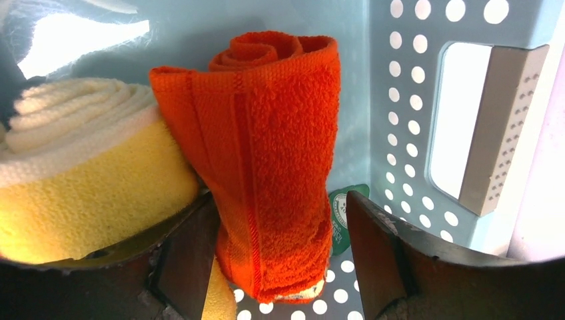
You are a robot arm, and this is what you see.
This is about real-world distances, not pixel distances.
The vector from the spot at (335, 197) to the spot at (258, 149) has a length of 0.121 m.
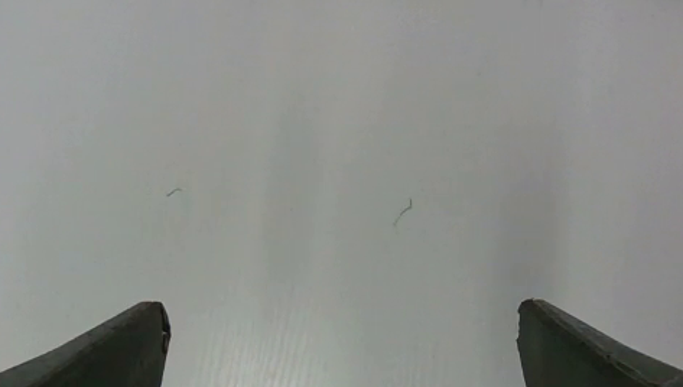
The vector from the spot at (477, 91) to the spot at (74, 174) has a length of 0.244 m.
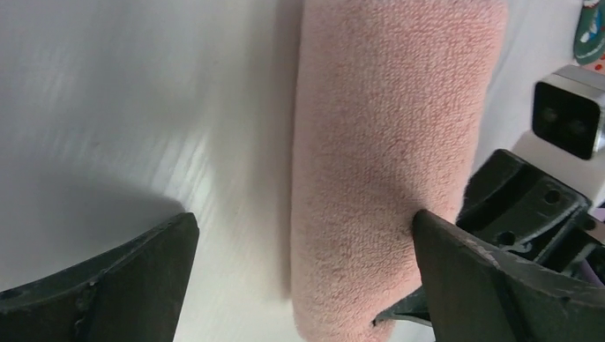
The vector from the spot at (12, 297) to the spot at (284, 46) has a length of 0.119 m.
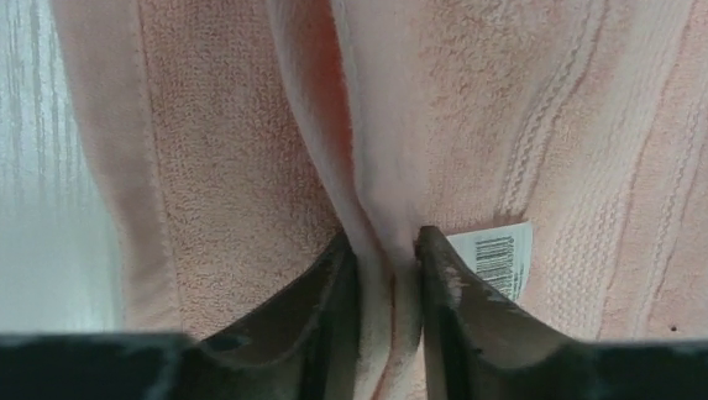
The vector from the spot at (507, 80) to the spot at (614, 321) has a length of 0.114 m.
